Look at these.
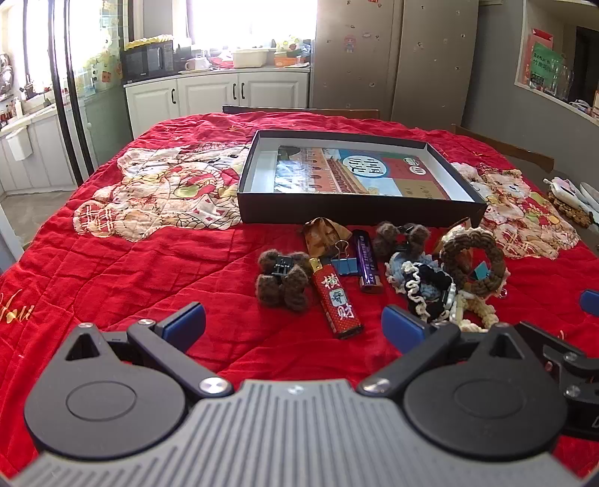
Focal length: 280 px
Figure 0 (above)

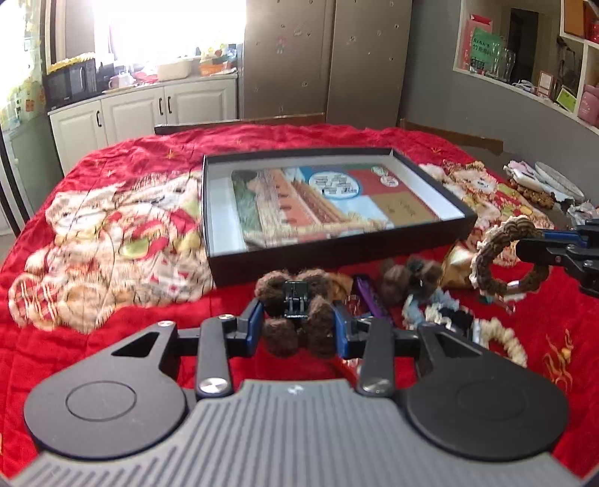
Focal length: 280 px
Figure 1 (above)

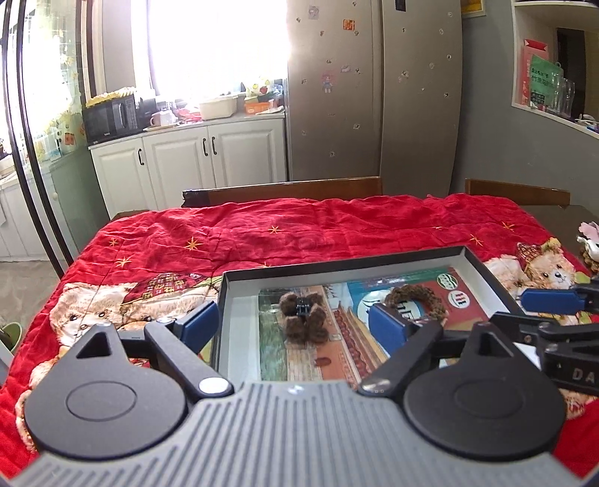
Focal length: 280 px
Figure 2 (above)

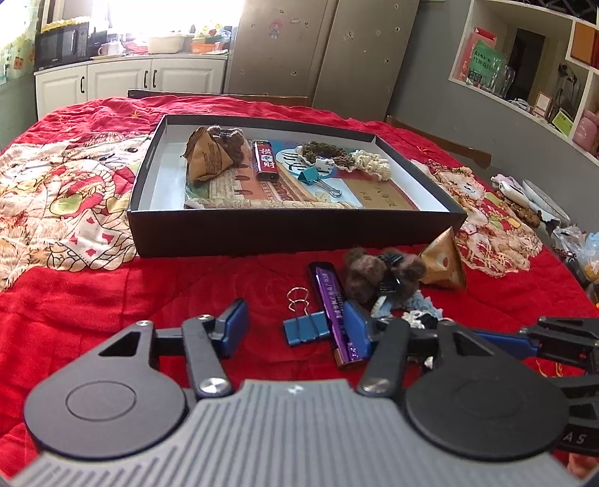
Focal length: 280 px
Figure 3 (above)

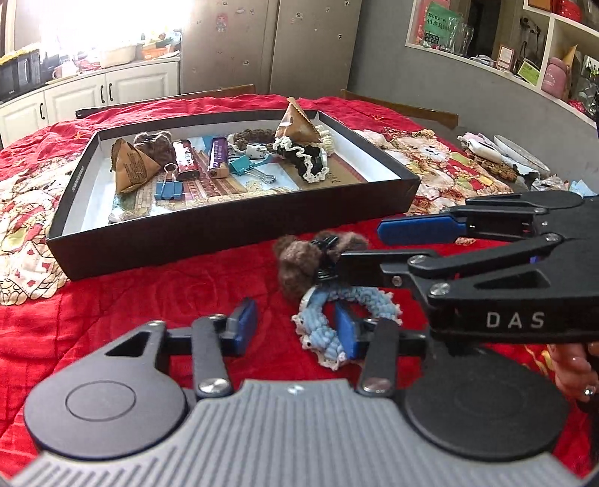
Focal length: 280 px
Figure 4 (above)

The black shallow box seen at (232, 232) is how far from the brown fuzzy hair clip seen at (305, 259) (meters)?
About 0.068 m.
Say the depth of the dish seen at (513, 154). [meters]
About 0.572 m.
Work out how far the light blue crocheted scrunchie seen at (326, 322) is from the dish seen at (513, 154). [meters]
About 0.775 m.
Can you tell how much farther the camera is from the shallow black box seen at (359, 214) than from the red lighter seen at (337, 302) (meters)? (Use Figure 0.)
About 0.089 m.
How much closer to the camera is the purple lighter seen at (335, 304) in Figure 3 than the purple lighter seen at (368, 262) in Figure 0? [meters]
0.083 m.
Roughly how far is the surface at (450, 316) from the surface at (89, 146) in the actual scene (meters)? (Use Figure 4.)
About 0.351 m.
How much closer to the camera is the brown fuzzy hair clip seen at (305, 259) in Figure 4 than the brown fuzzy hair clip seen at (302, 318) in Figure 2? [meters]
0.106 m.
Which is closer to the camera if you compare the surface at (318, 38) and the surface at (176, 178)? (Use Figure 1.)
The surface at (176, 178).
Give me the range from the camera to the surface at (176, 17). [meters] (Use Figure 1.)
About 1.440 m.
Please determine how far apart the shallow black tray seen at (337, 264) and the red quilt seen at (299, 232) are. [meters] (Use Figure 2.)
About 0.129 m.
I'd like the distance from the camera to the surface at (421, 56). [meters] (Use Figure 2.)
About 1.045 m.
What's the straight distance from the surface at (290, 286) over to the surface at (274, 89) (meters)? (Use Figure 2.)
About 1.629 m.
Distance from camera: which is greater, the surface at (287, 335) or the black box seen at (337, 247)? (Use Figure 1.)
The black box seen at (337, 247).
